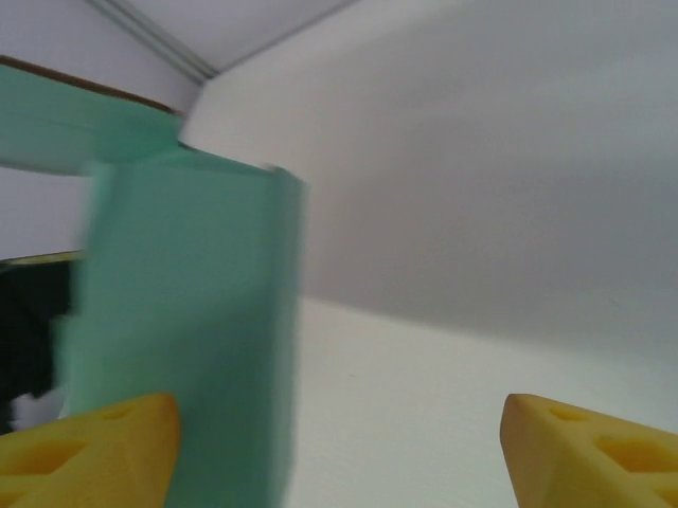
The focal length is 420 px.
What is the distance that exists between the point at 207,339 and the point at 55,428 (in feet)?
0.12

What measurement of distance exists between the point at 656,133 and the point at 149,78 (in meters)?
0.75

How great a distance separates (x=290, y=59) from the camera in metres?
0.54

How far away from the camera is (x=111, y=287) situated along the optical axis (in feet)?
0.33

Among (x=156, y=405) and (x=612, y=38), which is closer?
(x=156, y=405)

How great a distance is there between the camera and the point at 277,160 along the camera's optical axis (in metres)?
0.46

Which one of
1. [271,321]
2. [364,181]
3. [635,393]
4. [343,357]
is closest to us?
[271,321]

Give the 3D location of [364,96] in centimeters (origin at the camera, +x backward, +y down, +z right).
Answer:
(-39.3, -14.9, 2.3)

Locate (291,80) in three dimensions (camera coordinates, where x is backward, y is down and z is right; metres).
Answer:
(-0.510, -0.214, -0.060)

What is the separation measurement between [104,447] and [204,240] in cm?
5.3

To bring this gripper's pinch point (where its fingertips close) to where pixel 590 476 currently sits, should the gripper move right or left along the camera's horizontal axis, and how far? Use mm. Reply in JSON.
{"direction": "right", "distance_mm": 38}

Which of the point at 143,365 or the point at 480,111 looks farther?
the point at 480,111

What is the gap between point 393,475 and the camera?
0.23 meters

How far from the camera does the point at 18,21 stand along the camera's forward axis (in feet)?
1.96

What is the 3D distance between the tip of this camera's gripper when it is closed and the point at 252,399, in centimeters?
2.5

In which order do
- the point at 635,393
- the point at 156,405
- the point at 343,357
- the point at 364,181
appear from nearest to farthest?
the point at 156,405 → the point at 635,393 → the point at 343,357 → the point at 364,181

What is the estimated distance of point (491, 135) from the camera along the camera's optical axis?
0.28 m

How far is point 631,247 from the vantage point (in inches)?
7.77

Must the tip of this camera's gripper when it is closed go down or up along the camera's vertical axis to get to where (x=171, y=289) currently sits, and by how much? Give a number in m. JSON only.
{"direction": "up", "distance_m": 0.027}

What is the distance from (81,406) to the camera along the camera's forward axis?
0.312ft

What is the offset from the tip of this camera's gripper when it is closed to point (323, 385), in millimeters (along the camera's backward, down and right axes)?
(-199, 58, -13)

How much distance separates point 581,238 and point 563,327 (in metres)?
0.05

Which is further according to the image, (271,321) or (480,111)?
(480,111)

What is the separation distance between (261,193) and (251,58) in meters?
0.61

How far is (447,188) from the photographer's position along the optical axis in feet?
0.94

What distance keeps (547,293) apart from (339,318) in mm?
145

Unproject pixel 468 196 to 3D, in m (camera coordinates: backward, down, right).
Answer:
(-0.271, -0.038, 0.084)
